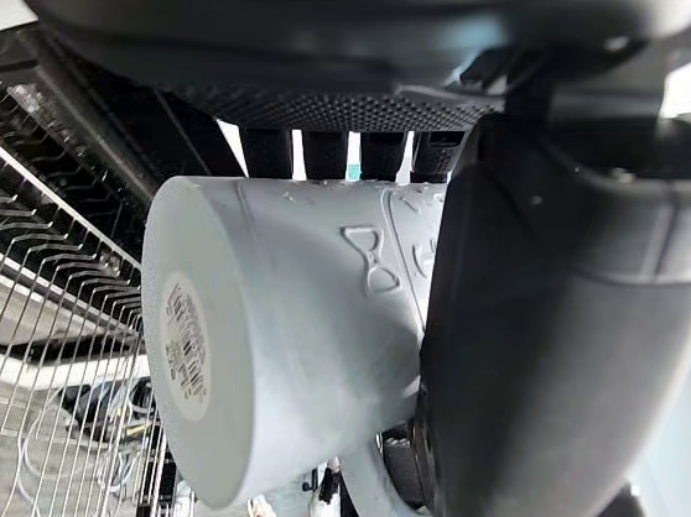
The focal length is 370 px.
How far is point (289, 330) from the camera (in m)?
0.066
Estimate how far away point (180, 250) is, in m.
0.080
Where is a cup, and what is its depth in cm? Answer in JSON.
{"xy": [300, 344], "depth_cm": 6.7}
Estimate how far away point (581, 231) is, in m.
0.044
